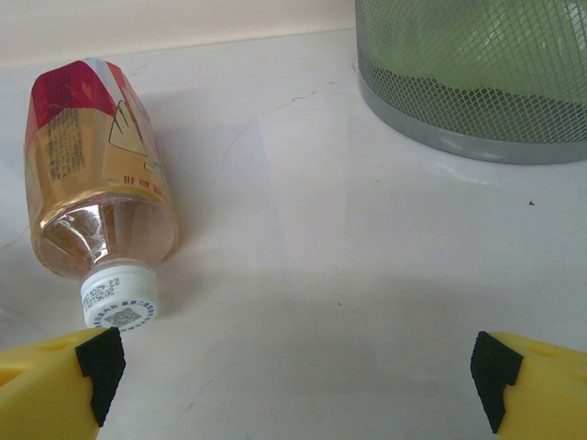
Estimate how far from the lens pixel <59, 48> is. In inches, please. It's roughly 16.4 in from the lens.
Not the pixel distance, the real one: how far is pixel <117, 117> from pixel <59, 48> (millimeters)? 315 mm
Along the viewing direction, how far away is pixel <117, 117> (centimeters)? I'd estimate 19.9 cm.
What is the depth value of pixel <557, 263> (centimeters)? That's 17.4 cm.
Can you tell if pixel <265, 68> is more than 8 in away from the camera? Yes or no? yes
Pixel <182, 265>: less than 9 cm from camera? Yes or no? no
